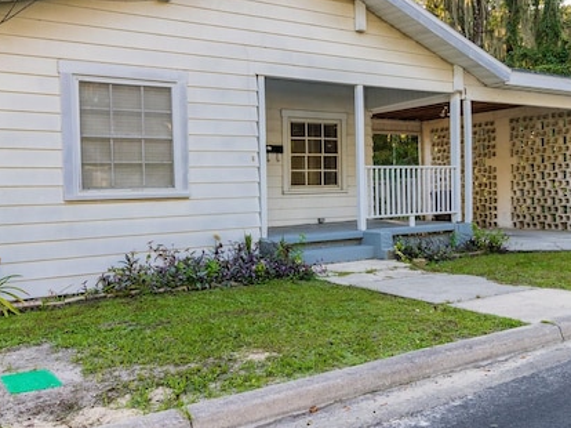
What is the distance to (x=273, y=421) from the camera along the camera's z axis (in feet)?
11.1

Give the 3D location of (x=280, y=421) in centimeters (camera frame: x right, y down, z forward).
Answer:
(-2, 116, 338)

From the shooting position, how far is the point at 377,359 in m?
4.03

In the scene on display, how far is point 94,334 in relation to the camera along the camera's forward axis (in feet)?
16.5

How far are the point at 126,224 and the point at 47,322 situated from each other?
1759 millimetres

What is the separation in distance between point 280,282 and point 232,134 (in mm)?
2022

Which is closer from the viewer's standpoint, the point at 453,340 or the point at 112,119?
the point at 453,340

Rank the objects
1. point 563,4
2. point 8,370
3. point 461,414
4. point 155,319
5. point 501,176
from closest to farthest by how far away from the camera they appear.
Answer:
point 461,414 → point 8,370 → point 155,319 → point 501,176 → point 563,4

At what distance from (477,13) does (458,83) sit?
10.3 meters

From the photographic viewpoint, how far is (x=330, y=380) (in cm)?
367

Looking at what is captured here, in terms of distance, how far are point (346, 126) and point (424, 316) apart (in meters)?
6.25

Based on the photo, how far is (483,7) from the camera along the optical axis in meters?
18.5

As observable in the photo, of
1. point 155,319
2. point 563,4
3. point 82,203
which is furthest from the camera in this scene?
point 563,4

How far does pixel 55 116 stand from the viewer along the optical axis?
22.1ft

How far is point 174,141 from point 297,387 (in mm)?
4518

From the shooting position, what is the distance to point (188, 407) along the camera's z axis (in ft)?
10.8

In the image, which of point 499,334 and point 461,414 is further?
point 499,334

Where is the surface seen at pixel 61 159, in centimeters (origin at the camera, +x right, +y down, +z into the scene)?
(-241, -59, 678)

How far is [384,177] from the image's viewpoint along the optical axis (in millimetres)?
9325

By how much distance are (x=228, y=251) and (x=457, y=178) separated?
13.5ft

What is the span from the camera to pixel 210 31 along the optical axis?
7.62 meters

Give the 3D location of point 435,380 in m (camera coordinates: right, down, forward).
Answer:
(1.00, 1.11, 3.95)

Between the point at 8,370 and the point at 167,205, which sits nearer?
the point at 8,370
